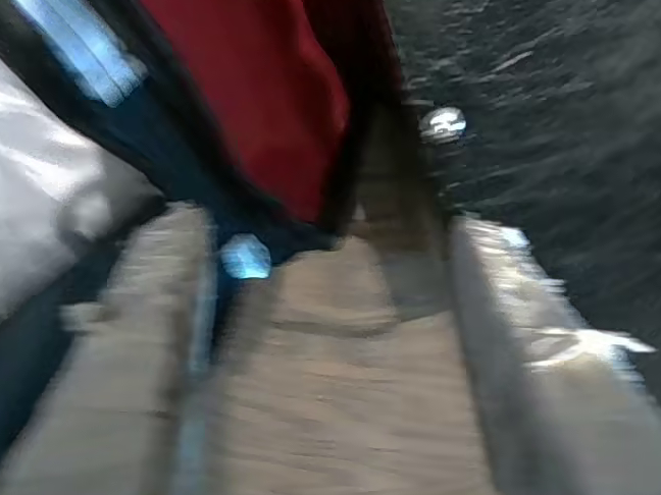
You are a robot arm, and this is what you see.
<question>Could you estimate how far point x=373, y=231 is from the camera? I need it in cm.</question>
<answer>34.3 centimetres</answer>
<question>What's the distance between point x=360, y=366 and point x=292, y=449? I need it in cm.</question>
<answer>7.6 centimetres</answer>
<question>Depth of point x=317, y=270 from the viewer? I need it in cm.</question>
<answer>35.0 centimetres</answer>
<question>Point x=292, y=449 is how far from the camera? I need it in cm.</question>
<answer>41.1 centimetres</answer>
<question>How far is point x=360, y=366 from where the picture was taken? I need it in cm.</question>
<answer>38.3 centimetres</answer>
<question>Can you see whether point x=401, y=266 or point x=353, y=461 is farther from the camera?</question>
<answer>Point x=353, y=461</answer>
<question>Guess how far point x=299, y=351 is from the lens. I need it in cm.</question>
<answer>37.5 centimetres</answer>
